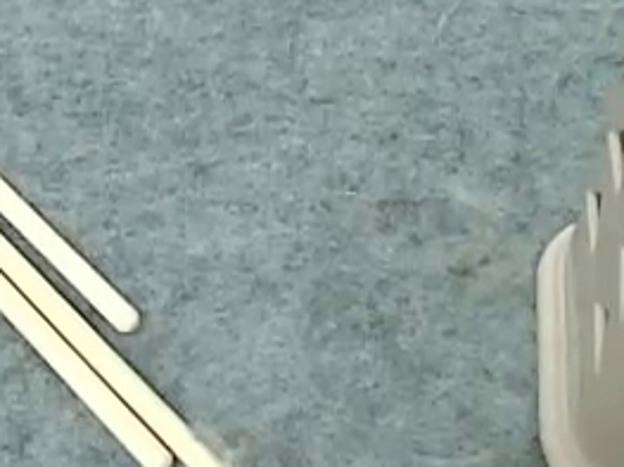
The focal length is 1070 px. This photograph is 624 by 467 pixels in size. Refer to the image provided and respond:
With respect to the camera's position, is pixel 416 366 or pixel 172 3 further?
pixel 172 3

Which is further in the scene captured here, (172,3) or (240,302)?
(172,3)

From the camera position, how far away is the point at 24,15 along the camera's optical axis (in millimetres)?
268

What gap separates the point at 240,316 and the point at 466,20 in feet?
0.33

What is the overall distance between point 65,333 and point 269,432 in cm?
4.5

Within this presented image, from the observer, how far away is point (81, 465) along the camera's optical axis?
0.19 m

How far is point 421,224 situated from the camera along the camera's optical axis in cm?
22.9

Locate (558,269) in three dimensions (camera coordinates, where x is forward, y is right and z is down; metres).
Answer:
(0.214, 0.047, 0.007)

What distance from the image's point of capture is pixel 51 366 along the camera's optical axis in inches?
7.95

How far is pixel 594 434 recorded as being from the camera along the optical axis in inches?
7.39

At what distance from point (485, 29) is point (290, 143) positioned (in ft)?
0.19

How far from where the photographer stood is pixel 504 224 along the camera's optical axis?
0.23m

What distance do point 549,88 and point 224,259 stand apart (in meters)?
0.09

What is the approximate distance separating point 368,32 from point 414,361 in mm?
93

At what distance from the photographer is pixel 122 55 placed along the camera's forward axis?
259mm

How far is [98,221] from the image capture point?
22.7 centimetres

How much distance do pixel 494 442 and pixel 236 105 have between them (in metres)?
0.10

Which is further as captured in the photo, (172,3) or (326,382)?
(172,3)

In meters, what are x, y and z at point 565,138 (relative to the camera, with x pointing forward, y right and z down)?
(0.245, 0.055, -0.020)

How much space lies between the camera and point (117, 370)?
201 millimetres

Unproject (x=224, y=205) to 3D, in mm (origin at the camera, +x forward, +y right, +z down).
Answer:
(230, -19, -6)
